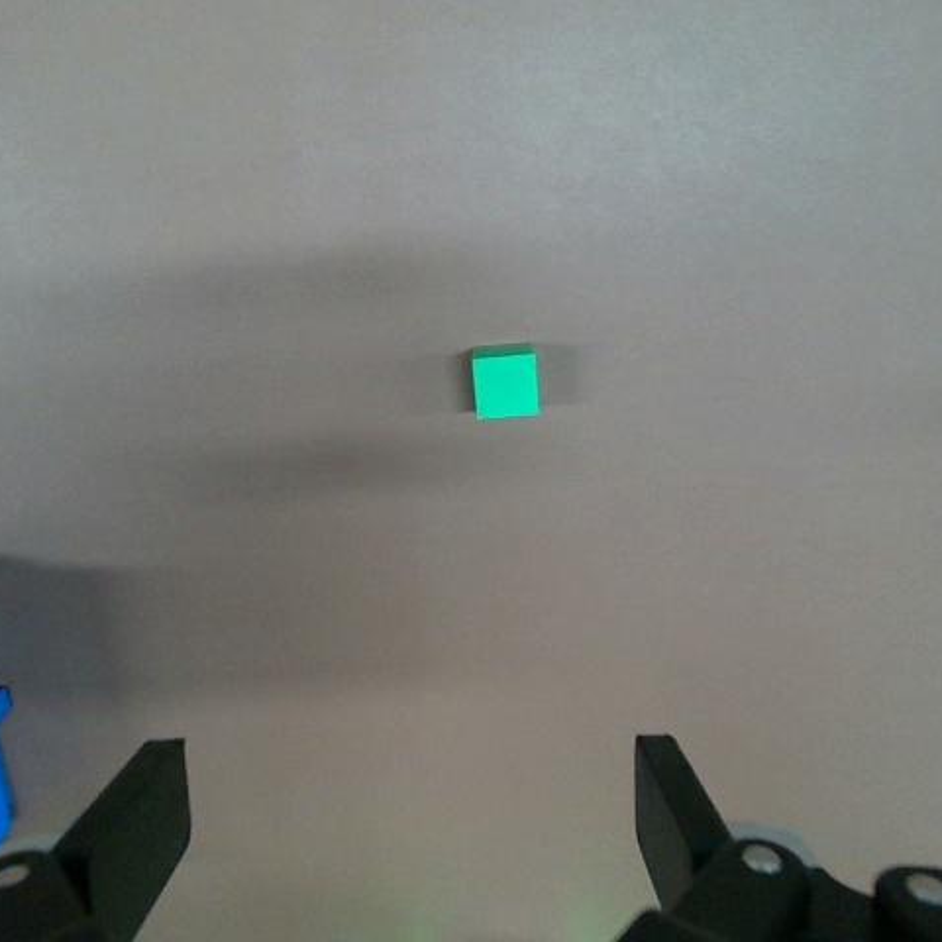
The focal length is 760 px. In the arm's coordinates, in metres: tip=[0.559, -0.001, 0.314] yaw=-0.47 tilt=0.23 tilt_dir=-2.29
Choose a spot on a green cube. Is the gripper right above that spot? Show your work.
Green cube: at (507, 387)
Where the gripper would land: (468, 398)
Gap right in the image: about 0.024 m
Gap up in the image: about 0.013 m
Image right, in the arm's axes = (cos(yaw), sin(yaw)) = (cos(-0.47), sin(-0.47)) = (0.892, -0.453)
Image up, in the arm's axes = (-sin(yaw), cos(yaw)) = (0.453, 0.892)
Move = gap right * image right + gap up * image up = 0.024 * (0.892, -0.453) + 0.013 * (0.453, 0.892) = (0.027, 0.001) m
Goal = tip + move = (0.559, -0.001) + (0.027, 0.001) = (0.586, 0.000) m
Distance to move = sqrt(0.027^2 + 0.001^2) = 0.027 m
Lined up (within 0.02 m)? 0.027 >= 0.02, so no
